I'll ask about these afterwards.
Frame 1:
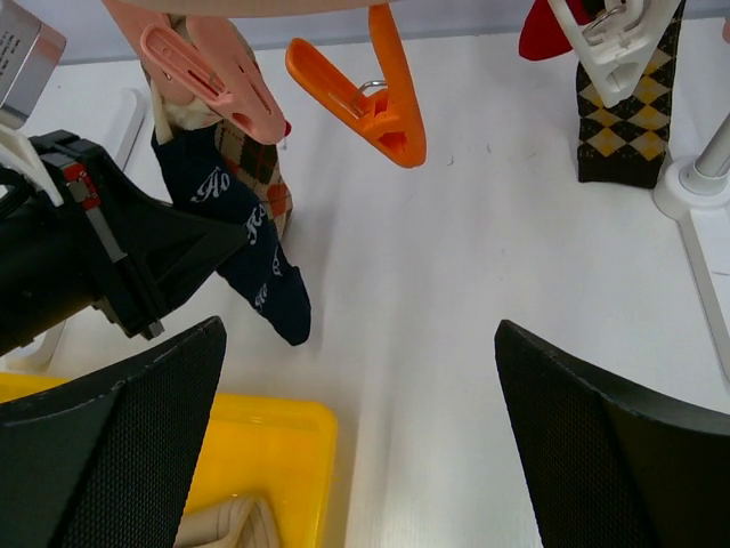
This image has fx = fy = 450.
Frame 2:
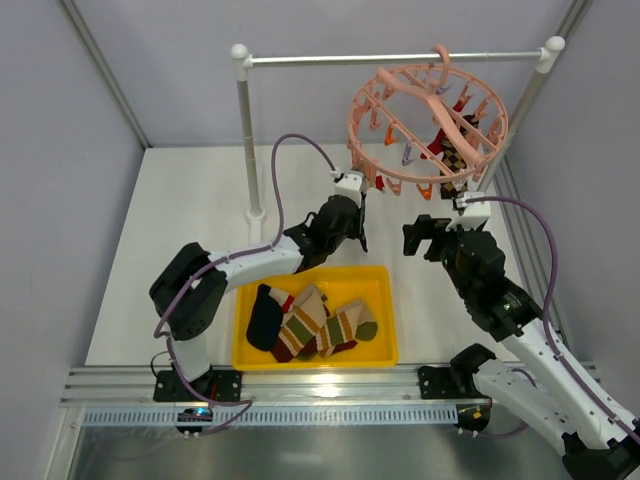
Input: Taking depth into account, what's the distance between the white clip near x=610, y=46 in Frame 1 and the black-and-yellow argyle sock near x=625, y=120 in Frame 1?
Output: 31.5 cm or so.
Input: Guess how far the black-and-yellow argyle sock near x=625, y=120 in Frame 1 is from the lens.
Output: Roughly 39.7 cm from the viewpoint.
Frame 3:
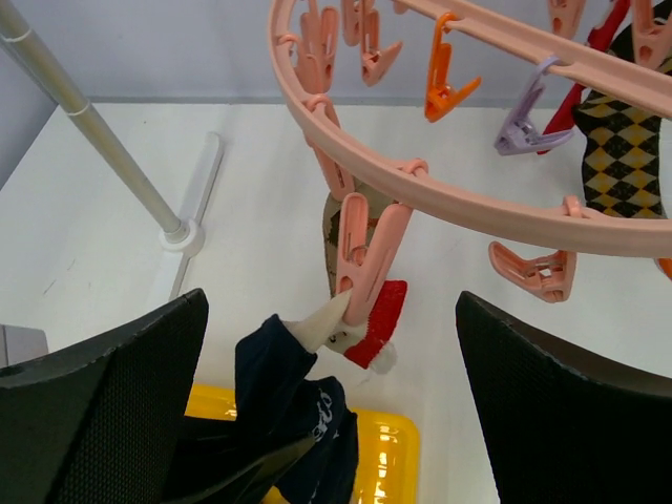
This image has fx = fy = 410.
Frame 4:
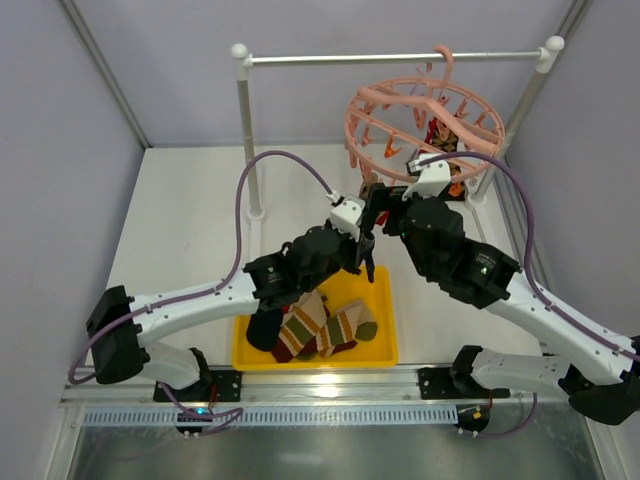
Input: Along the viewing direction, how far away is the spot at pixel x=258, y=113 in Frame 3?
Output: Around 69.7 cm.
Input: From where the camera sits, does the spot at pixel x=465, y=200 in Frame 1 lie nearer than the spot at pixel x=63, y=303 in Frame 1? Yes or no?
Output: No.
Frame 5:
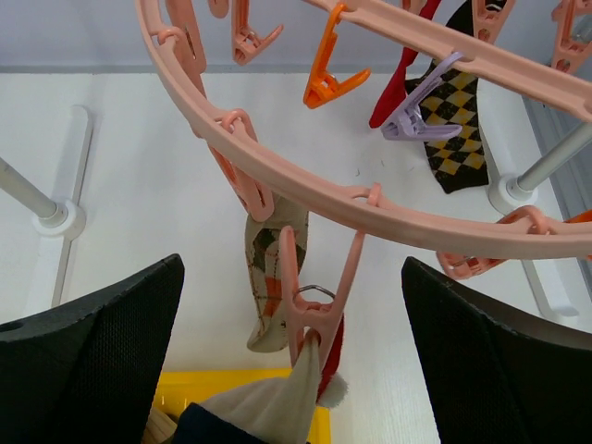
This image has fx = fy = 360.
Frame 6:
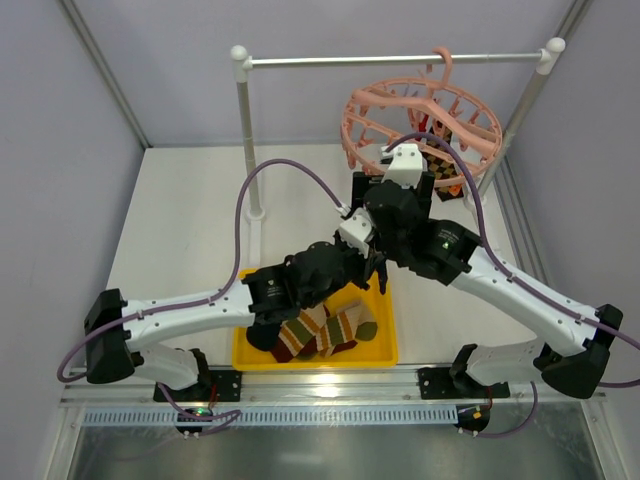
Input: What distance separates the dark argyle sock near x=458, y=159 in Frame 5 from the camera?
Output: The camera is 50.6 cm from the dark argyle sock near x=458, y=159 in Frame 5.
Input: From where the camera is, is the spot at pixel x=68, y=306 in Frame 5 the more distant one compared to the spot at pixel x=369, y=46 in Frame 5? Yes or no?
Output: No.
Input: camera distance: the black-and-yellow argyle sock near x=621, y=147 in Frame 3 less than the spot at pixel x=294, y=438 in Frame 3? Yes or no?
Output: No.
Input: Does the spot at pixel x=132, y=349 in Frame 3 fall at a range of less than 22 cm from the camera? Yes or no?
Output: Yes.
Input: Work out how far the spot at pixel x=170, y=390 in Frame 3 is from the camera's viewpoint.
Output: About 11.8 cm.
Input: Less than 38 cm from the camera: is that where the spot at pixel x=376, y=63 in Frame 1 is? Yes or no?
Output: No.
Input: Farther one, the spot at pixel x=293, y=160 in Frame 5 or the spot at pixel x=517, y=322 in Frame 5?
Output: It would be the spot at pixel x=293, y=160 in Frame 5.
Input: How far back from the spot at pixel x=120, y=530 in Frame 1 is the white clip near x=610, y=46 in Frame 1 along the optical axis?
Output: Estimated 4.6 cm.
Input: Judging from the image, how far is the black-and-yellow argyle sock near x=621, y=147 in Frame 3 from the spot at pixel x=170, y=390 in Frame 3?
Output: Best guess: 45.6 cm.
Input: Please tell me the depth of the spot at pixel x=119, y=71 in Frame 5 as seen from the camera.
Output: About 62.2 cm.
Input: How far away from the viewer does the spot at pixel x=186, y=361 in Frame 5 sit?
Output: Estimated at 42.8 cm.
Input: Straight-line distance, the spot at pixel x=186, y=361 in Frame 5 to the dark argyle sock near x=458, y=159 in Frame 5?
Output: I get 44.5 cm.
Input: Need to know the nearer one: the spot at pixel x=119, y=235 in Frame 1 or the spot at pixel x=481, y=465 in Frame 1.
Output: That would be the spot at pixel x=119, y=235 in Frame 1.
